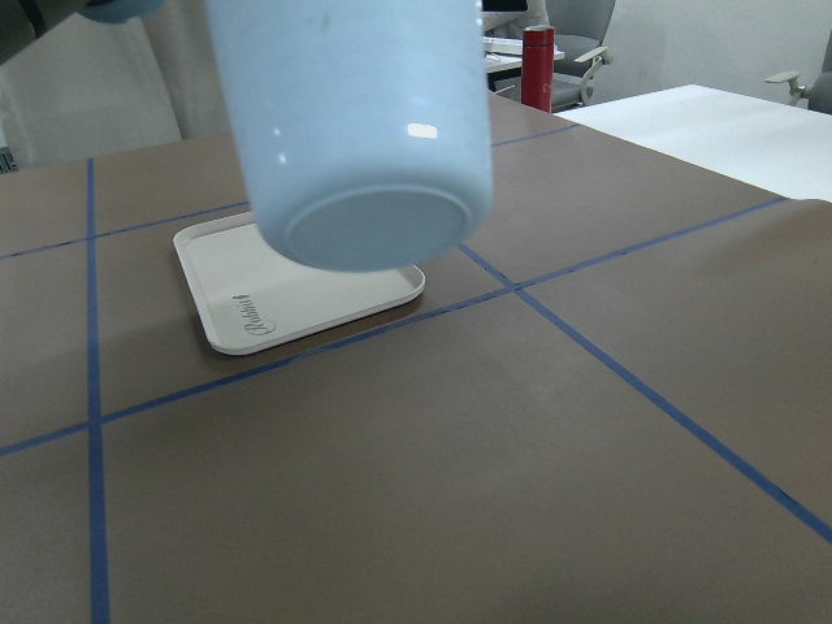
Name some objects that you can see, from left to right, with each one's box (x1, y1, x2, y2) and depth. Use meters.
- white tray: [173, 213, 425, 355]; 0.628 m
- red bottle: [521, 26, 555, 113]; 1.213 m
- white table: [559, 86, 832, 200]; 1.167 m

